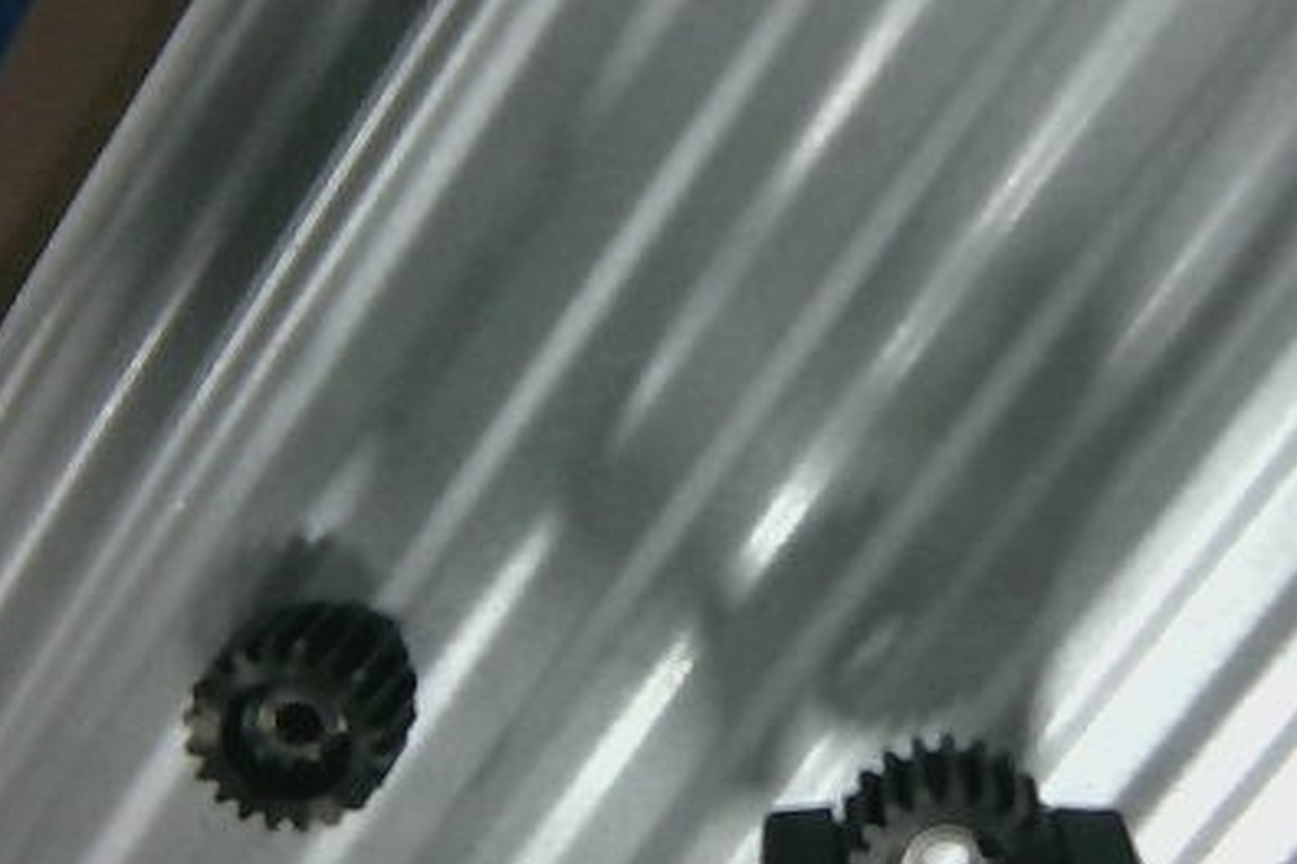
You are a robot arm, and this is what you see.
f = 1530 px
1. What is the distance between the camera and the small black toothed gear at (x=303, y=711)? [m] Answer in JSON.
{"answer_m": 0.159}
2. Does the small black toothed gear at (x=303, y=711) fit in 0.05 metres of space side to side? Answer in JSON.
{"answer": true}
